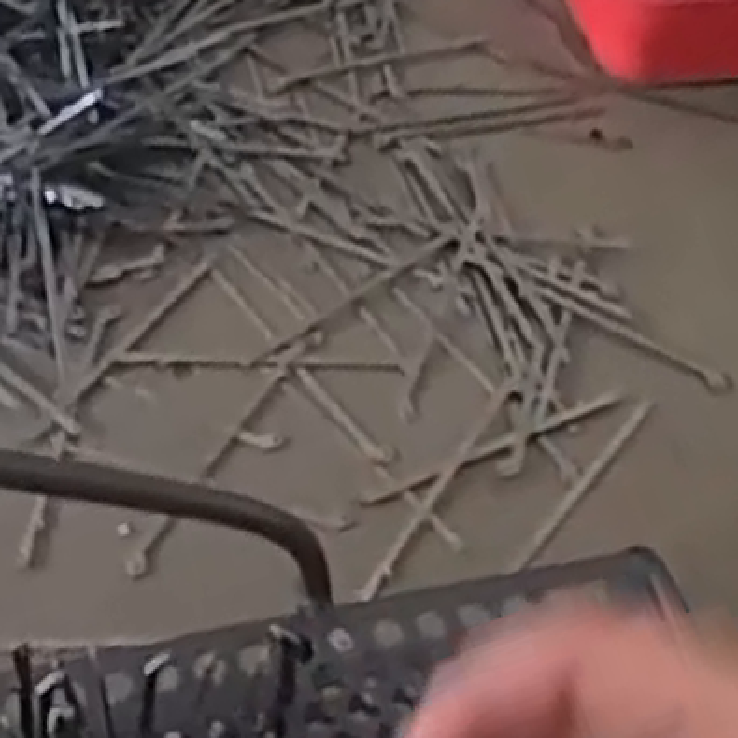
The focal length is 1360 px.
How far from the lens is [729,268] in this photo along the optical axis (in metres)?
0.560

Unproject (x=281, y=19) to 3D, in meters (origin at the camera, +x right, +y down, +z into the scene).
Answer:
(-0.041, -0.163, 0.621)

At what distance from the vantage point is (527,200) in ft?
1.877

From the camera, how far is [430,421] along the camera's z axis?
0.500 meters

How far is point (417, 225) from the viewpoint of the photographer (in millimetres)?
553

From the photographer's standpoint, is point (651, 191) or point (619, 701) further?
point (651, 191)

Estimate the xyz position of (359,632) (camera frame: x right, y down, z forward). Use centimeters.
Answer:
(-0.3, 6.9, 36.9)

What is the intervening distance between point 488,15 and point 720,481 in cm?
25.9

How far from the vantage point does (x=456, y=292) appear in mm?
535

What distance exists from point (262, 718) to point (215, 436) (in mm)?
151

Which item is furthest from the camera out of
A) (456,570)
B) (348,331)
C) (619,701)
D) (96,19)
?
(96,19)

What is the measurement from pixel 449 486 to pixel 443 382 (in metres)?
0.044

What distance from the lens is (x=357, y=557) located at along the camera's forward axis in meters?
0.466

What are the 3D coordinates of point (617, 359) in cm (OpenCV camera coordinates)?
(9.4, -0.4, 52.9)

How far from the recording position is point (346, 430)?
1.622 feet

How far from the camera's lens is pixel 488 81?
61.6cm

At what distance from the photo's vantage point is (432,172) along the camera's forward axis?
22.52 inches

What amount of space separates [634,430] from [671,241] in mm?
95

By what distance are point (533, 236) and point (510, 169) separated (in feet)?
0.128

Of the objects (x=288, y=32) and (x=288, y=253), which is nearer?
(x=288, y=253)

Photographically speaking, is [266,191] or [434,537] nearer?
[434,537]

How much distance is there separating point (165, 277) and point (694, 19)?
0.256 metres

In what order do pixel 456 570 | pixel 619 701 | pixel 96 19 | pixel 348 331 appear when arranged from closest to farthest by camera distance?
pixel 619 701 < pixel 456 570 < pixel 348 331 < pixel 96 19
